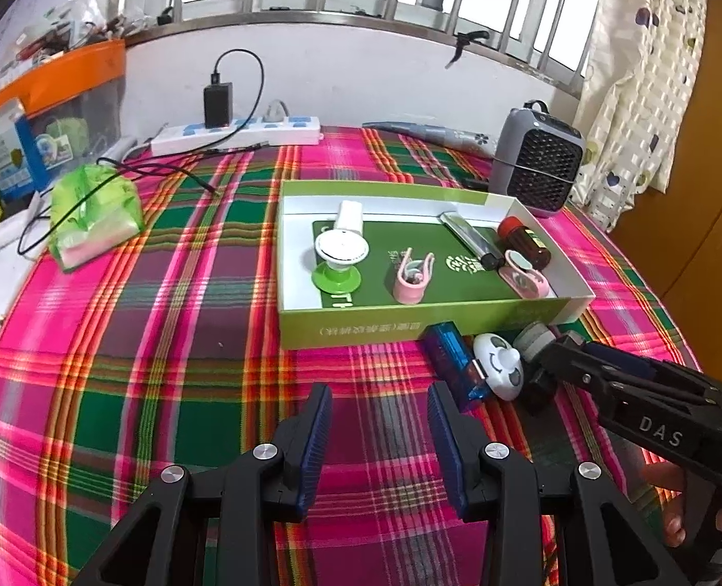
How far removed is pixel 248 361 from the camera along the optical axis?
0.171 m

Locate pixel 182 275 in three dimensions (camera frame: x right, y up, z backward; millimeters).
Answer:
(-135, 15, -212)

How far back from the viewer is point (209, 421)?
5.60 inches

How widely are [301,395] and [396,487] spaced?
69 mm

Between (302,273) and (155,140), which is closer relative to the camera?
(302,273)

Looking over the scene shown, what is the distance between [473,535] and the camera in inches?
4.52

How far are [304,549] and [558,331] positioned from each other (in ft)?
0.776

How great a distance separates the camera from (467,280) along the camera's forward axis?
0.244 m

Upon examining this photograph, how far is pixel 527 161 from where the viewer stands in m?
0.305

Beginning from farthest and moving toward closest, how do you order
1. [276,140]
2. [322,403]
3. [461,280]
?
1. [276,140]
2. [461,280]
3. [322,403]

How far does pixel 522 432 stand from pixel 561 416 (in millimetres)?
38

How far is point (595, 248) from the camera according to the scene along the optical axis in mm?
344

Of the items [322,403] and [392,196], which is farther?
[392,196]

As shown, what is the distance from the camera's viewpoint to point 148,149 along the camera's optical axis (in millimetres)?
379

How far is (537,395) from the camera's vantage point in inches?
6.25

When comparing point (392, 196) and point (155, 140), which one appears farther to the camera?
point (155, 140)

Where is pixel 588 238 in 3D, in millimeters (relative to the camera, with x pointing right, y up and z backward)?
(323, 84, -364)

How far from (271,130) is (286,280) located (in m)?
0.287

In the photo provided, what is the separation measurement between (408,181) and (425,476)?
0.306m

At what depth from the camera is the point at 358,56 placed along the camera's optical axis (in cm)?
49.9

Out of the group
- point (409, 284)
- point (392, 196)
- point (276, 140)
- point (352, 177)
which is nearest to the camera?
point (409, 284)

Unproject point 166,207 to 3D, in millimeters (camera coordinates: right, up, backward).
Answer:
(-198, 89, -271)
